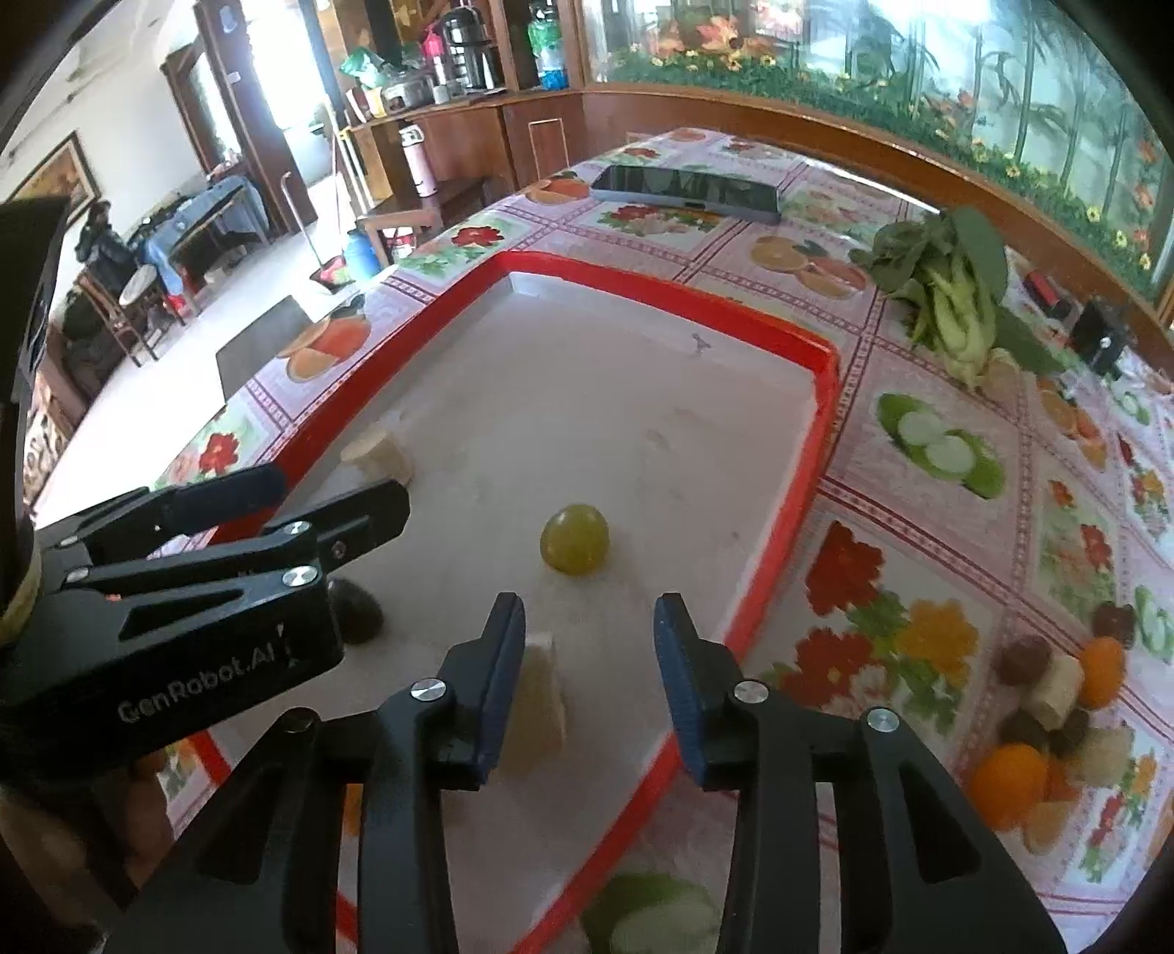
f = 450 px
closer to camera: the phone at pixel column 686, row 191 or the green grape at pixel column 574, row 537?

green grape

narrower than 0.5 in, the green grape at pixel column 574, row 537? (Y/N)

N

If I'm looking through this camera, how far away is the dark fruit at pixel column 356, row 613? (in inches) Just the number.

5.6

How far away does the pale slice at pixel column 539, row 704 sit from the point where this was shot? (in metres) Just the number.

0.113

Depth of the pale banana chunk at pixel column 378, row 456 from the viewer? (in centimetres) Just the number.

17.5

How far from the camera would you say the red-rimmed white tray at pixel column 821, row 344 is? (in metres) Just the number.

0.176

